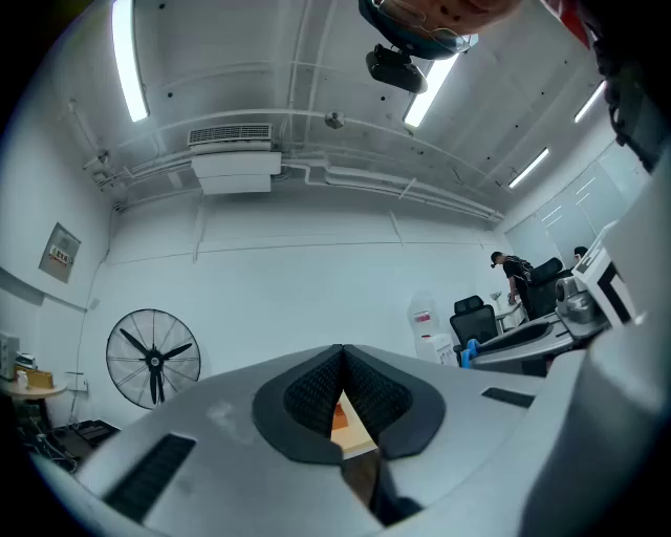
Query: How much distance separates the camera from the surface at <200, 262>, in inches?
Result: Approximately 52.3 inches.
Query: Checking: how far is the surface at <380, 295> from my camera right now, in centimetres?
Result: About 172.5 centimetres.
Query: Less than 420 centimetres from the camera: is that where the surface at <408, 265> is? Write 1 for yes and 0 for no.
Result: 1
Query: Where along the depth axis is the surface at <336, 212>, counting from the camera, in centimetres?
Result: Looks like 210.0 centimetres.
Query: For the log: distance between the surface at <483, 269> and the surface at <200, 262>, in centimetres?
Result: It comes to 463.6 centimetres.
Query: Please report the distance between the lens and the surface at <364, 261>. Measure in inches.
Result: Depth: 73.4 inches.
